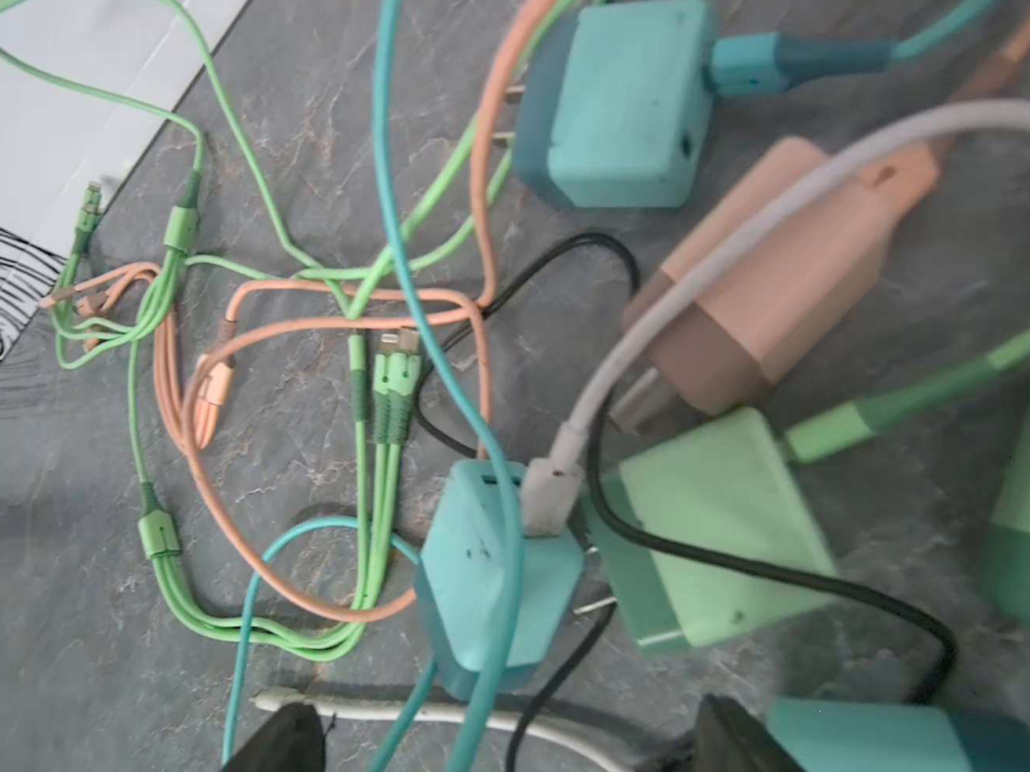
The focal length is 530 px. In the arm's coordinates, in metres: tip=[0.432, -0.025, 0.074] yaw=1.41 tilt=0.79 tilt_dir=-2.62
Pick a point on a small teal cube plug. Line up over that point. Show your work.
Small teal cube plug: pixel (497, 577)
Where the gripper would land: (621, 639)
Error right in the picture ≈ -0.013 m
Error up in the picture ≈ 0.020 m
Picture right, in the arm's axes = (cos(yaw), sin(yaw)) = (cos(1.41), sin(1.41)) = (0.160, 0.987)
Picture up, in the arm's axes = (-sin(yaw), cos(yaw)) = (-0.987, 0.160)
Move = error right · picture right + error up · picture up = -0.013 · (0.160, 0.987) + 0.020 · (-0.987, 0.160) = (-0.022, -0.010) m
Target = tip + move = (0.432, -0.025) + (-0.022, -0.010) = (0.410, -0.035) m
Length of the move = √((-0.022)² + (-0.010)²) = 0.024 m
Lined up already (within 0.02 m)? 0.024 ≥ 0.02, so no
